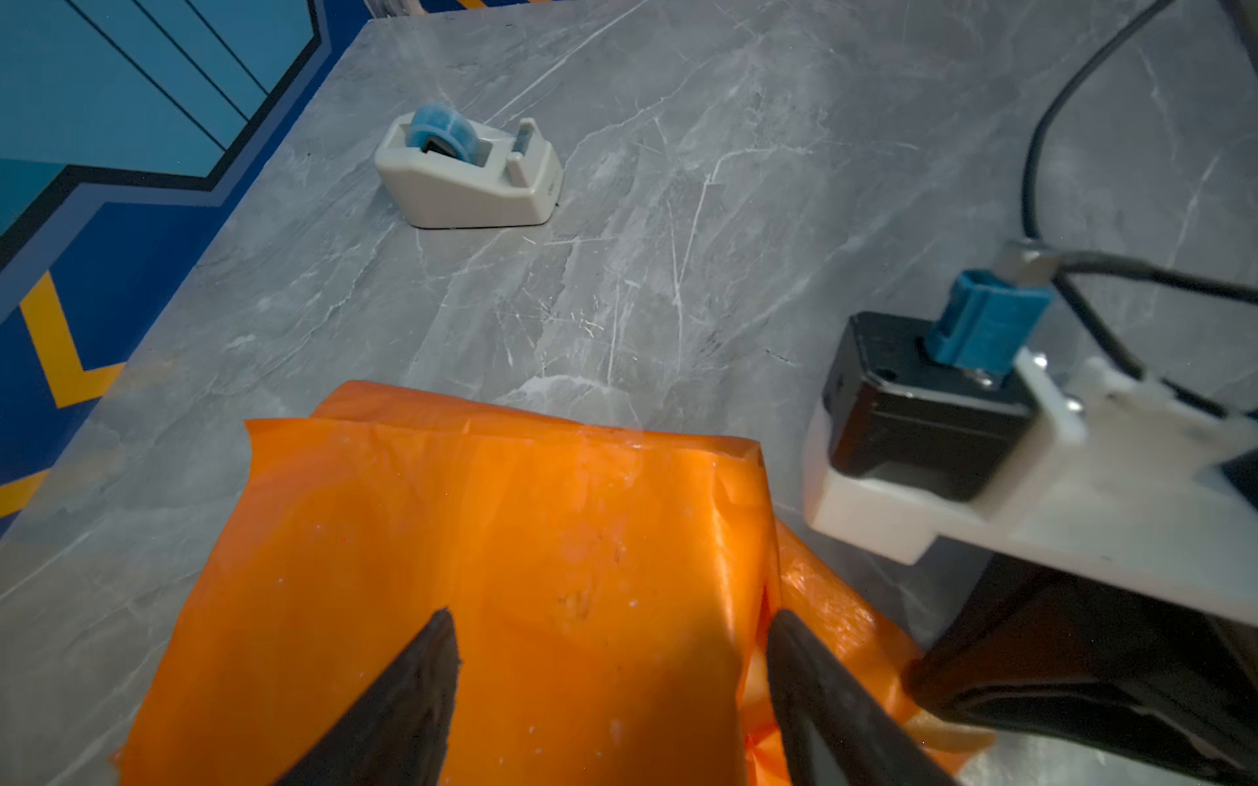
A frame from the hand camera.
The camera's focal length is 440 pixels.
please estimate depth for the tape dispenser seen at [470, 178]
28.8 cm
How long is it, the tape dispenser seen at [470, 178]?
12.2 cm
